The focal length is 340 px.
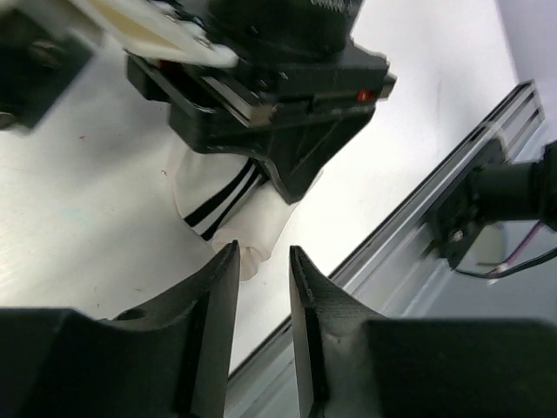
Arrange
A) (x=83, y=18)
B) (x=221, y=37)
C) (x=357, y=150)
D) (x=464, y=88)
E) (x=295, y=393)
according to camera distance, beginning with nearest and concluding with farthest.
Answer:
(x=83, y=18) < (x=221, y=37) < (x=295, y=393) < (x=357, y=150) < (x=464, y=88)

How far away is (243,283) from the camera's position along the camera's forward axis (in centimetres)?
21.6

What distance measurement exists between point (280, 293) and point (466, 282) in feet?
0.833

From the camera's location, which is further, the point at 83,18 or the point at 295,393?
the point at 295,393

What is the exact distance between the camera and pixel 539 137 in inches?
21.44

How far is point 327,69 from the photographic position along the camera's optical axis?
0.380 ft

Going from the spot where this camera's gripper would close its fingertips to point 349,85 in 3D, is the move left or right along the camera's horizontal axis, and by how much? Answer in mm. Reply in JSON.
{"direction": "right", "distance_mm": 34}

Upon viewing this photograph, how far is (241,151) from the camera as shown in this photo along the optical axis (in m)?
0.128

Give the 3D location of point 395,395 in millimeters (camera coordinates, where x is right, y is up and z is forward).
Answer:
(12, -19, 35)

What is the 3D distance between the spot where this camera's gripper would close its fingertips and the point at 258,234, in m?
0.044

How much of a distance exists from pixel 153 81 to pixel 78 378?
4.45 inches

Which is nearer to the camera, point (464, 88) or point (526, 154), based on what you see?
point (464, 88)

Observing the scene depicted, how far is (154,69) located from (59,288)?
0.113 m

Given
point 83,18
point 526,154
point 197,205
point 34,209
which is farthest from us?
point 526,154

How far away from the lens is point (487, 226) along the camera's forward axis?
40.9 cm

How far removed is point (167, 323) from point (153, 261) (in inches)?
4.95

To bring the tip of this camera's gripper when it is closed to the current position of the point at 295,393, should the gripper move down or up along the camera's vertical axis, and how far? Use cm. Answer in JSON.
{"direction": "down", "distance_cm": 10.7}

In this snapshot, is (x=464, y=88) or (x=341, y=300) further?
(x=464, y=88)

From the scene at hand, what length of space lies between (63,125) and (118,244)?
6.3 cm

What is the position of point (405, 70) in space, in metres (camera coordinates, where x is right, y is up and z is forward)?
(0.127, 0.140, 0.337)

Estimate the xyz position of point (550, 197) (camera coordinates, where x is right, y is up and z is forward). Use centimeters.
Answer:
(25.2, 1.3, 31.0)

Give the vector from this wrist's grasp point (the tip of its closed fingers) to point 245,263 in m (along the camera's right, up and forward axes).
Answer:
(-0.012, -0.012, 0.046)

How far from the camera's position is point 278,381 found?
225 mm

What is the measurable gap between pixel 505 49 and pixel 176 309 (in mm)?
606

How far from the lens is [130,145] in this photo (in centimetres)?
18.0

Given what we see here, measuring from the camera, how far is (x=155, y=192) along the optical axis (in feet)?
0.613

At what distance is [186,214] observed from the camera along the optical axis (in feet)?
0.635
